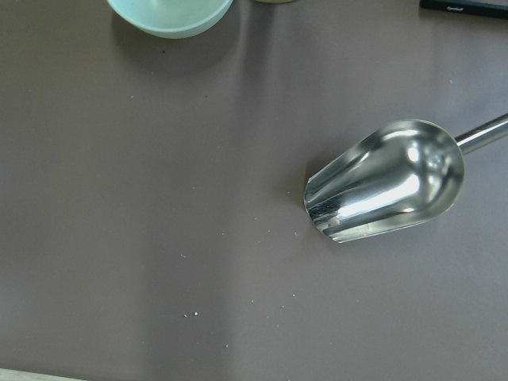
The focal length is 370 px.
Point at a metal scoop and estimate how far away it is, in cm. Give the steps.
Pixel: (395, 180)
Edges: (395, 121), (423, 221)
Apparent size = √((423 - 395)² + (221 - 121)²) = 104 px
Physical size ≈ 9.8 cm
Distance from the camera = focal length × physical size / apparent size = 370 × 9.8 / 104 = 34.9 cm
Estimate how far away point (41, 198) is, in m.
0.384
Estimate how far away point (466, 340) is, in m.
0.371
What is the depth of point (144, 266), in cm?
38.0
